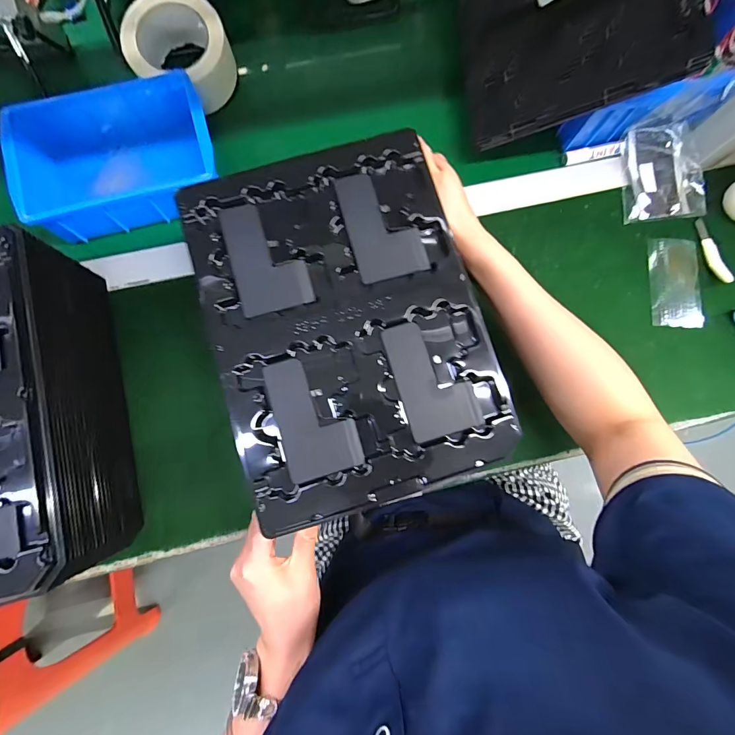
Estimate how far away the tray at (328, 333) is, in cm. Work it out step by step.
Opposite edges: (295, 157), (398, 499)
Actual size ≈ 29.0 cm
Size in the image = sqrt((398 - 295)^2 + (499 - 157)^2) = 357 px
Focal length ≈ 380 px
Depth = focal length * actual size / size in the image = 380 * 29.0 / 357 = 30.9 cm
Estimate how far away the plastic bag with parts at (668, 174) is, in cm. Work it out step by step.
Opposite edges: (663, 124), (663, 219)
Actual size ≈ 11.6 cm
Size in the image = 219 - 124 = 95 px
Depth = focal length * actual size / size in the image = 380 * 11.6 / 95 = 46.4 cm
